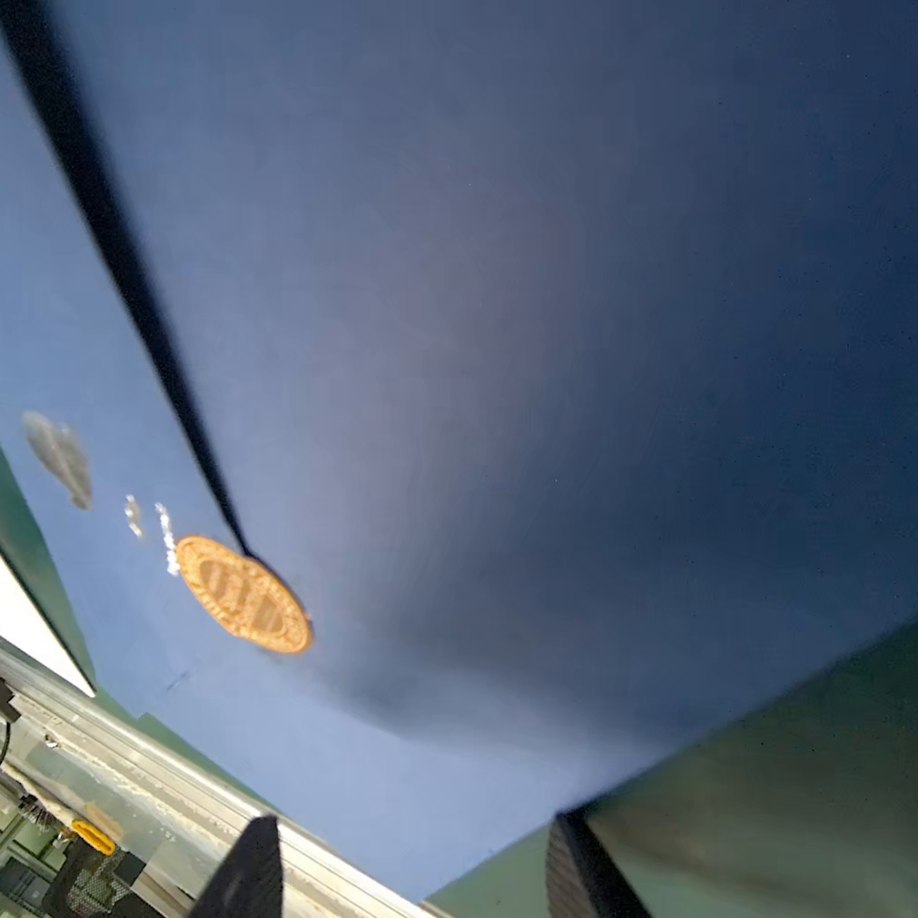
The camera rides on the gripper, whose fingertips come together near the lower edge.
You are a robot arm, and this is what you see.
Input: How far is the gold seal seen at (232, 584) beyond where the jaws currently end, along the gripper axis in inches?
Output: 0.9
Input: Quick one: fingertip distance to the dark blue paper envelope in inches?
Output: 3.3
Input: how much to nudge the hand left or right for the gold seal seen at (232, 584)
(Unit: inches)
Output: 1.1 left
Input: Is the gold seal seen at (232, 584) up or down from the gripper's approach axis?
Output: up
